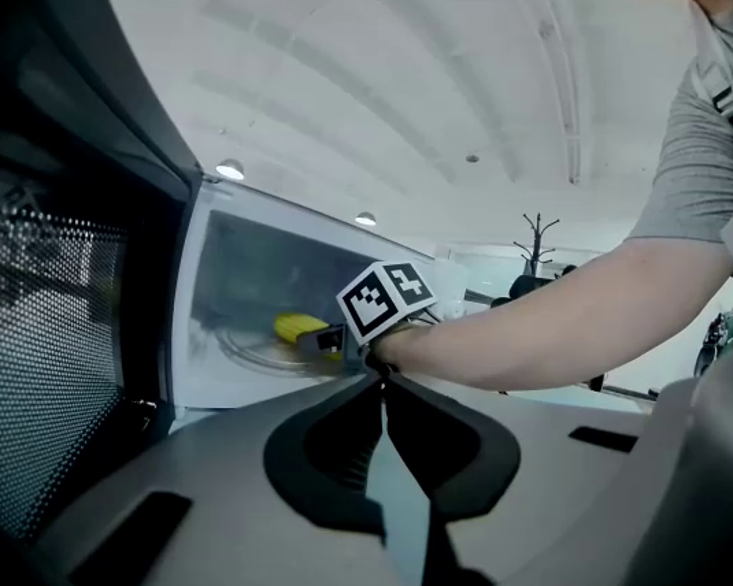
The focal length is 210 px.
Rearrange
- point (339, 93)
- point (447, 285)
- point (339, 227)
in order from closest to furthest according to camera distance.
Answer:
1. point (339, 227)
2. point (447, 285)
3. point (339, 93)

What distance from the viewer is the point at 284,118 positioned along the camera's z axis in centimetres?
300.7

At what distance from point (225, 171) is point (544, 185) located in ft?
19.352

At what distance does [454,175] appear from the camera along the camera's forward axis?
3979 mm

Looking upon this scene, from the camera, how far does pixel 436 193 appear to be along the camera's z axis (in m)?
4.761

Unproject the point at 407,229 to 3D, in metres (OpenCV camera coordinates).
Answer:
(1.101, -1.712, 5.303)

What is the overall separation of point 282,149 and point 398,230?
3.589 metres

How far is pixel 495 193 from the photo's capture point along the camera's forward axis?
3.663 metres

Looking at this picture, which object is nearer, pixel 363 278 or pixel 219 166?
pixel 363 278

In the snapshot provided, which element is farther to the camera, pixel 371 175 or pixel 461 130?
pixel 371 175

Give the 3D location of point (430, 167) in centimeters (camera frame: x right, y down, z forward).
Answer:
(140.7, -275.9, 393.5)

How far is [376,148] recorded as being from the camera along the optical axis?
12.147ft

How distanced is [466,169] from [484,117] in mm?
1583

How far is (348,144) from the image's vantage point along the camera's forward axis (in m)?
3.725

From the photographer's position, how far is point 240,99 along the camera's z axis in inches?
94.60

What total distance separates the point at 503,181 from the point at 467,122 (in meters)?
1.733

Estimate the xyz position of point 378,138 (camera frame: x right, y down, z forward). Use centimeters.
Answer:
(20.9, -300.0, 339.0)

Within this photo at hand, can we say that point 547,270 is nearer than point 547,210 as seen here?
No

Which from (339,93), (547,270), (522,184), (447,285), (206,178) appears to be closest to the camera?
(206,178)

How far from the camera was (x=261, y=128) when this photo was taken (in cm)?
319.7

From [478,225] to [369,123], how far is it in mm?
3033

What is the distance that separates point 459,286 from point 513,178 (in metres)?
4.547

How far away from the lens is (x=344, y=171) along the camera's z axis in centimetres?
475.4
